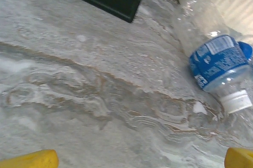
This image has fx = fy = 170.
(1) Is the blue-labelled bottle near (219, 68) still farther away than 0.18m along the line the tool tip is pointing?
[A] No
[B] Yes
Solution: A
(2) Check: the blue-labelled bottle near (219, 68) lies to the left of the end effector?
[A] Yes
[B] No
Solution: B
